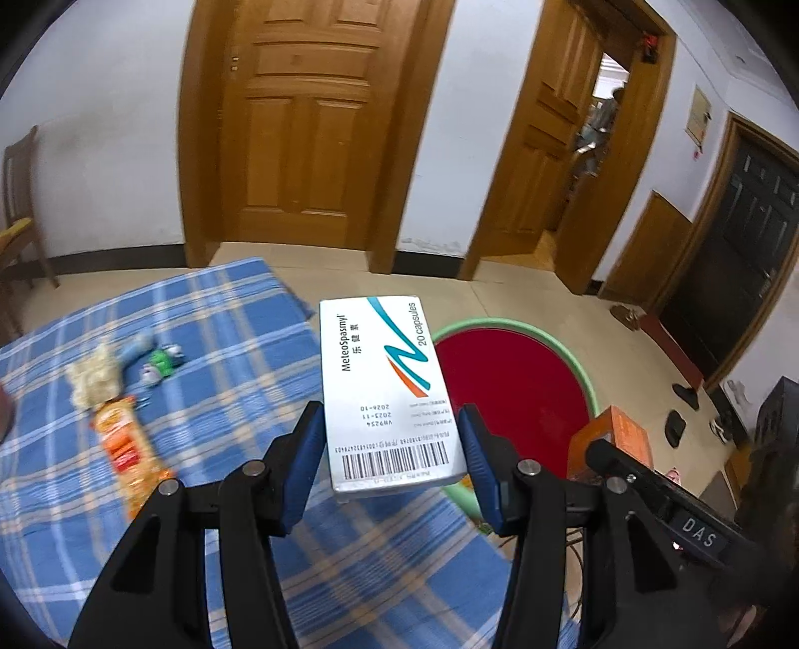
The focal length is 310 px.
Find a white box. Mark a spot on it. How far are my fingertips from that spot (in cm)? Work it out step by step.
Where the fingertips would meet: at (395, 410), depth ~ 13.1 cm
White box: at (392, 431), depth ~ 10.5 cm
Forward = object depth - fingertip depth = 10.5 - 13.1 = -2.6 cm
Right of the fingertips ~ -0.1 cm
Down from the fingertips ~ 0.1 cm
Straight-line distance = sqrt(forward**2 + right**2 + down**2) = sqrt((-2.6)**2 + (-0.1)**2 + 0.1**2) = 2.6 cm
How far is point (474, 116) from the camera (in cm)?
97.9
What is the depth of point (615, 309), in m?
1.73
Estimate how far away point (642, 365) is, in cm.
137.1
